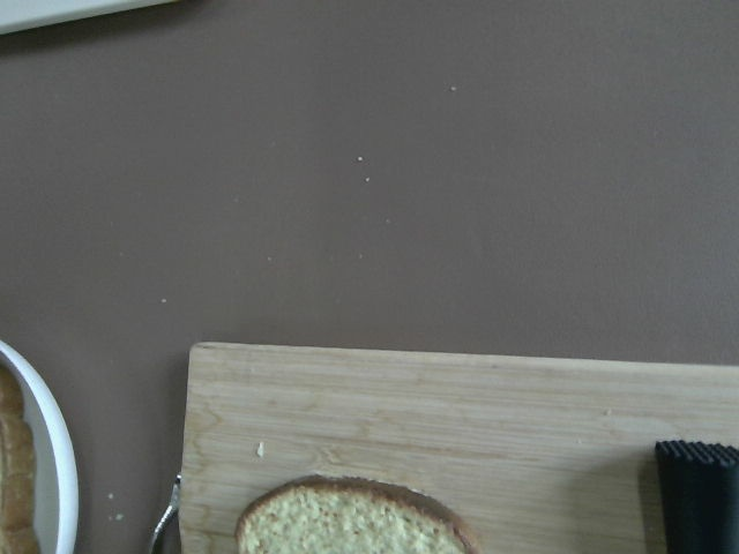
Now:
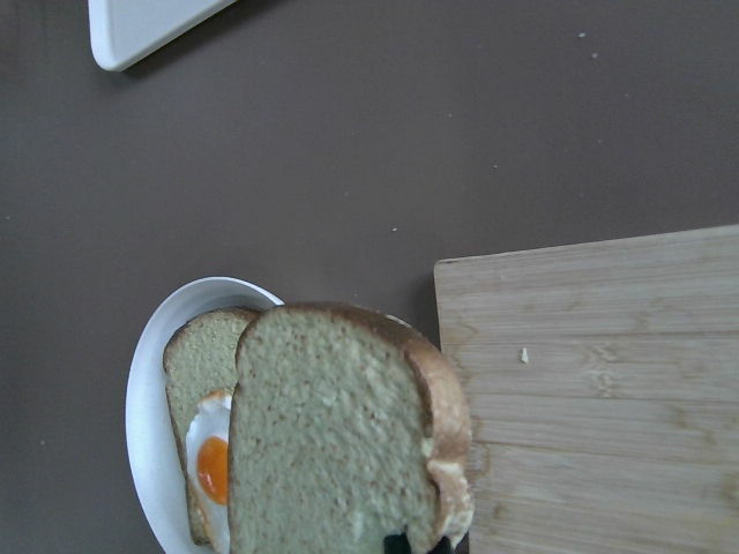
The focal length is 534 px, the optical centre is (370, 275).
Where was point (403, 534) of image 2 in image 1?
out of view
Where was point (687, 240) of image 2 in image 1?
[408, 362]
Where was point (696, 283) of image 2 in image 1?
[410, 401]
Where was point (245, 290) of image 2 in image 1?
out of view
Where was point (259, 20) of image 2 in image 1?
[61, 51]
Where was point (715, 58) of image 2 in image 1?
[453, 208]
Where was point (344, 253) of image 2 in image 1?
[107, 315]
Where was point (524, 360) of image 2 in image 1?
[259, 454]
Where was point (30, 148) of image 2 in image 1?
out of view
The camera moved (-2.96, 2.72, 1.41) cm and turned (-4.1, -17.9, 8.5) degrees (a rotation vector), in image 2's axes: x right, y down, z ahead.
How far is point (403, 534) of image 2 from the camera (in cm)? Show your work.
Same point in image 1: out of view, so can't triangulate
Depth ≈ 14.4 cm
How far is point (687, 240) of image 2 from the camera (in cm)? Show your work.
Same point in image 1: (408, 362)
Lens distortion: small
With the camera's turn undone = (408, 362) rotated by (4.1, 17.9, -8.5) degrees = (595, 308)
Shift in x = 595 − 687 = -92 px
Pixels from centre = 595 − 370 = 225 px
Depth = (focal length × move right − pixels from centre × move ahead) ÷ shift = (534 × (-2.96) − 225 × 1.41) ÷ (-92) = (-1580.64 − 317.25) ÷ (-92) = -1897.89 ÷ (-92) = 20.6 cm
